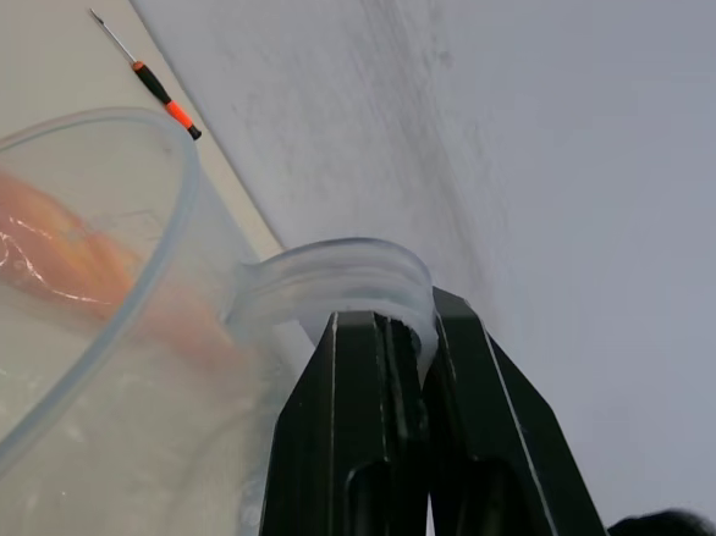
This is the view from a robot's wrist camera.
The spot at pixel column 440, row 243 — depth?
About 66.5 cm.
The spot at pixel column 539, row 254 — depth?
About 64.4 cm.
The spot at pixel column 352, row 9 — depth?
About 49.1 cm.
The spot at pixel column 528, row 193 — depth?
About 58.1 cm.
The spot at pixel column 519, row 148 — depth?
About 54.7 cm.
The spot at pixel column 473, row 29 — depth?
About 48.2 cm.
